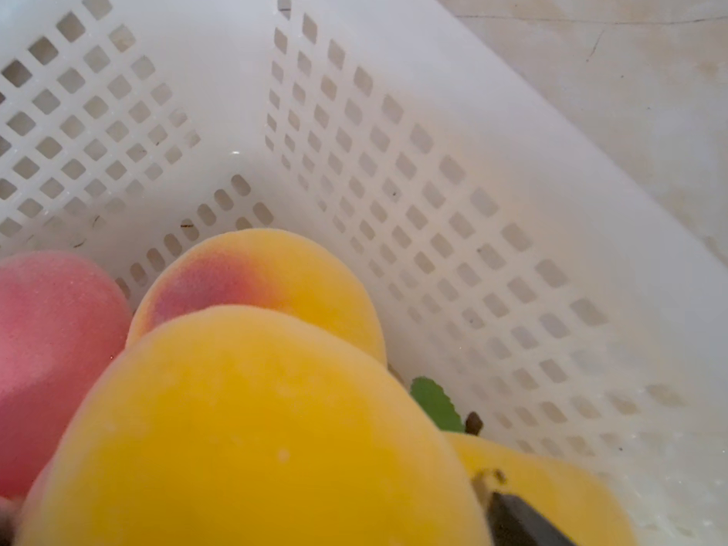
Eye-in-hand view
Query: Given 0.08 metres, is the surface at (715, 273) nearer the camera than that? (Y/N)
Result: N
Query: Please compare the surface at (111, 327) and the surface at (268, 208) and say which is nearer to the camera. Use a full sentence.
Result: Weighing the surface at (111, 327) against the surface at (268, 208) for camera distance, the nearer is the surface at (111, 327).
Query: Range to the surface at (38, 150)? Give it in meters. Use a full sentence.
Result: From where the picture was taken, the surface at (38, 150) is about 0.158 metres away.
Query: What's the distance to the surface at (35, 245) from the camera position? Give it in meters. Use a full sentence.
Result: The distance from the camera to the surface at (35, 245) is 0.180 metres.
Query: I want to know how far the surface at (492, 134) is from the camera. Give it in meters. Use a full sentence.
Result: Looking through the camera, the surface at (492, 134) is about 0.125 metres away.
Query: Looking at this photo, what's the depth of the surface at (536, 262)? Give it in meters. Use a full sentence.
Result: The surface at (536, 262) has a depth from the camera of 0.134 metres.
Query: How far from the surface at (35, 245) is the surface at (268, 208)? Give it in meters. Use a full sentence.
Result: distance from the surface at (268, 208) to the surface at (35, 245) is roughly 0.096 metres
